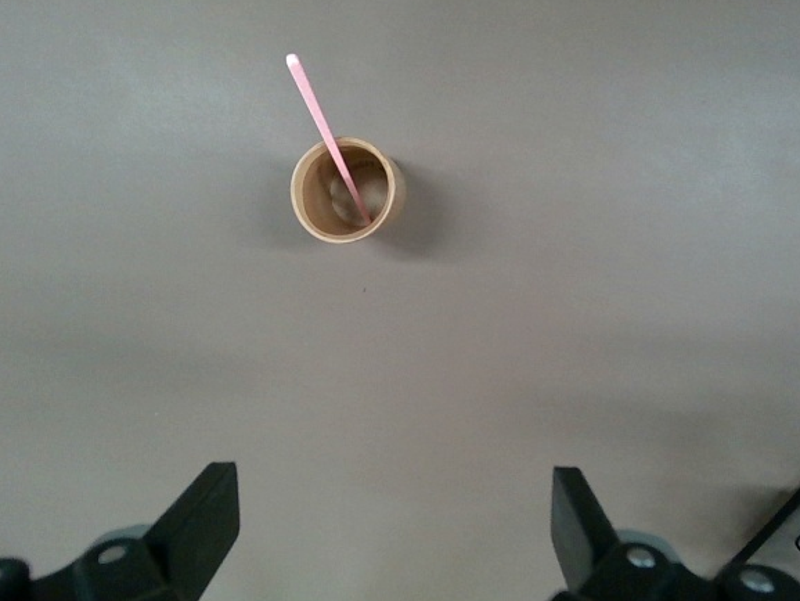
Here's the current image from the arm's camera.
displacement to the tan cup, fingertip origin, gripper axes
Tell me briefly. 8.7 cm to the left, 9.0 cm up and 34.6 cm forward.
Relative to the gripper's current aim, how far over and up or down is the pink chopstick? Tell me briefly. Approximately 7.4 cm to the left and 17.2 cm up.
